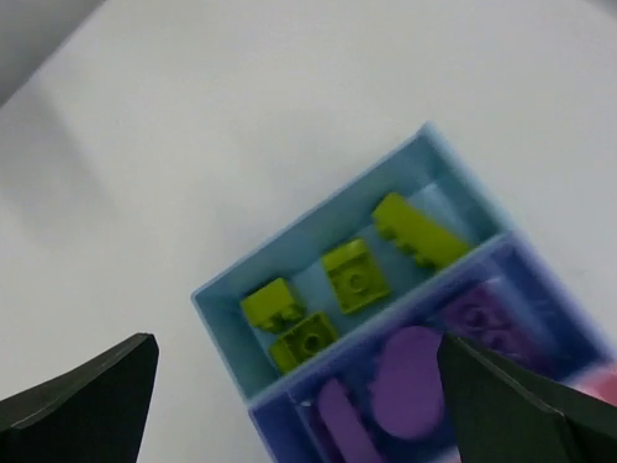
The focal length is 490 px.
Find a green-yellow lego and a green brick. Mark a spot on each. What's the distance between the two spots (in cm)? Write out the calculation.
Green-yellow lego: pixel (359, 283), depth ≈ 30.6 cm
Green brick: pixel (274, 305), depth ≈ 30.5 cm
Offset in the image plane ≈ 5.5 cm
Depth offset = 30.6 − 30.5 = 0.1 cm
Total distance = √(offset in the image plane² + depth offset²) = √(5.5² + 0.1²) = 5.5 cm
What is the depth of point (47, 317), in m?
0.403
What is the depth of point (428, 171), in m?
0.300
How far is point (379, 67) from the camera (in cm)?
35.9
